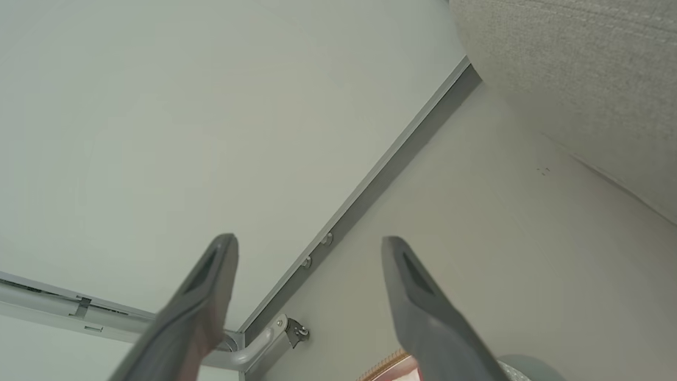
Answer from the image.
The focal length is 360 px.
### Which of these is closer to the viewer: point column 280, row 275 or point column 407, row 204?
Point column 407, row 204

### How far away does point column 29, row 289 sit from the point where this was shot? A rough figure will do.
About 73 cm

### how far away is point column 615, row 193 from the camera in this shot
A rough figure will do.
About 49 cm

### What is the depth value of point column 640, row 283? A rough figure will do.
About 43 cm

